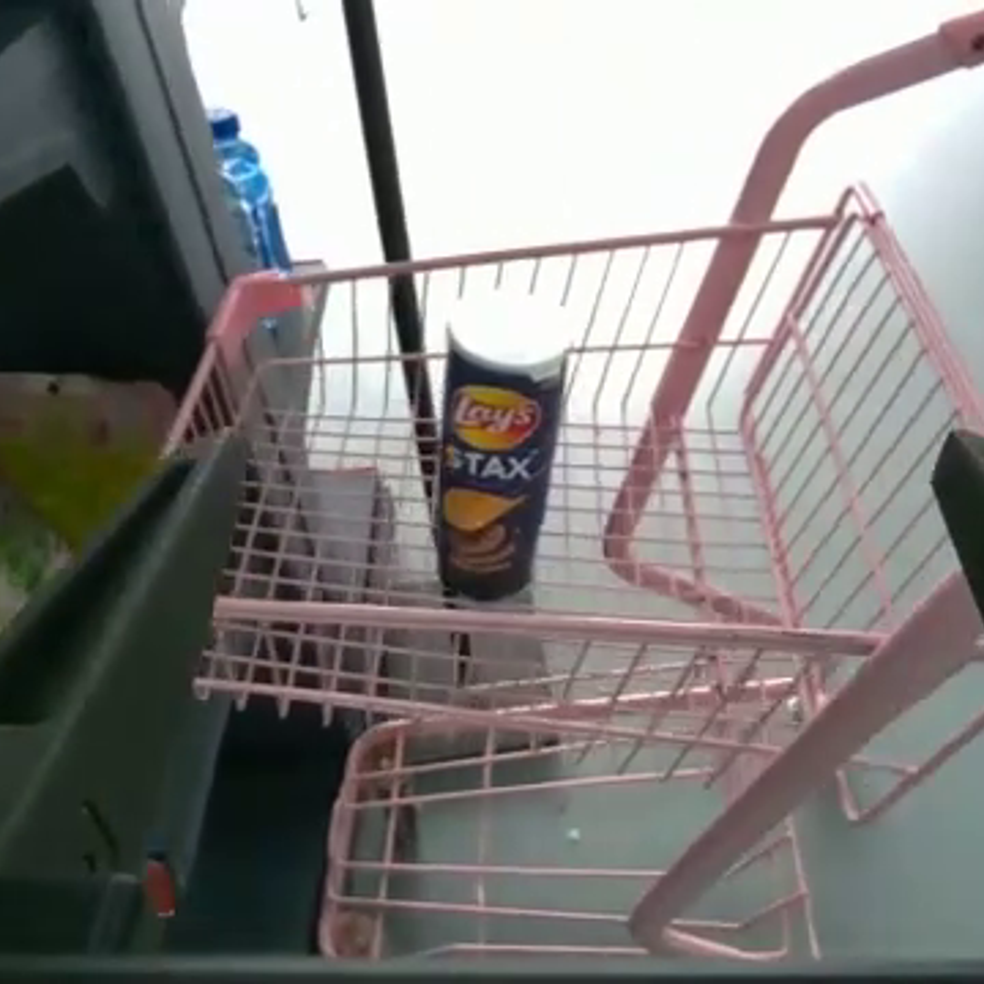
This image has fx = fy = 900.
- Report the depth value at the white plastic lid at (x=509, y=332). (Unit: inches) Round it.
- The distance between the lens and the white plastic lid at (x=509, y=332) is 18 in.
